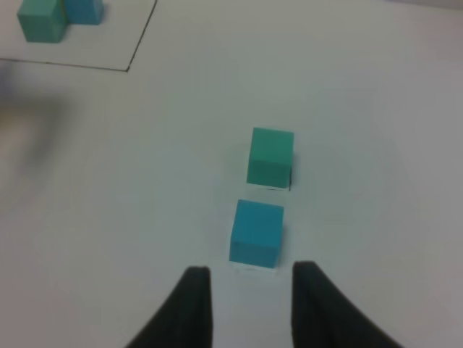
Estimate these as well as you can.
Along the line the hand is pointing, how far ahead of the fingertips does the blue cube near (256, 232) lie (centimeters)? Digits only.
22
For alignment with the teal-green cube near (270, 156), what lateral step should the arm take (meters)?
0.04 to the right
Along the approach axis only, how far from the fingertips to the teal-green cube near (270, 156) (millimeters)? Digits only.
288
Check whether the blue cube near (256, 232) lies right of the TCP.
Yes
